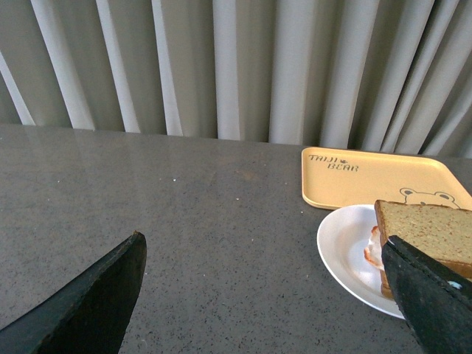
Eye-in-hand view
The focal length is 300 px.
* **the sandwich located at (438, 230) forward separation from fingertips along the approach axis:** 21 cm.
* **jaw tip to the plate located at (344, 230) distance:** 37 cm.
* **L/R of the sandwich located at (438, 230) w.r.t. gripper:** Right.
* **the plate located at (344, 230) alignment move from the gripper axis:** 15 cm right, 21 cm down.
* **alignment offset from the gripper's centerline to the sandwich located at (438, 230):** 24 cm right, 16 cm down.
